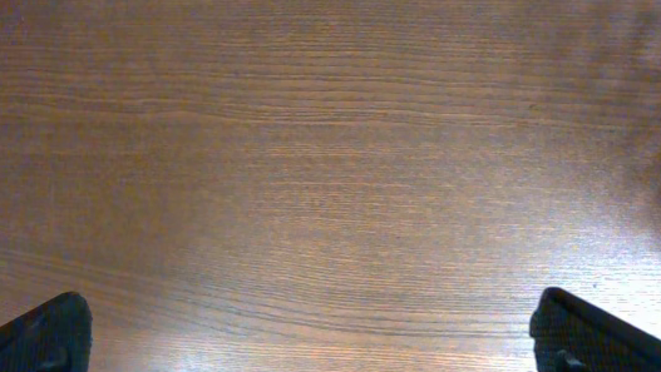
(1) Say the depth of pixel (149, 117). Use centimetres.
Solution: 31.1 cm.
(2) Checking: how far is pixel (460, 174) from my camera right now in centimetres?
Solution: 30.0 cm.
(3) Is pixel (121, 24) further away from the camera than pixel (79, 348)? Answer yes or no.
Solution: Yes.
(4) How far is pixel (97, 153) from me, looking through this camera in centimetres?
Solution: 31.8 cm.
